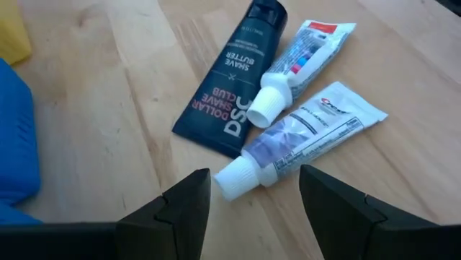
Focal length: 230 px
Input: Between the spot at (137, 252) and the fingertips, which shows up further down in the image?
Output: the spot at (137, 252)
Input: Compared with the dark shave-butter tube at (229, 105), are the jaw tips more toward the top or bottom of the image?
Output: bottom
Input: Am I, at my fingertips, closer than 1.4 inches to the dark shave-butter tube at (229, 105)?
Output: no
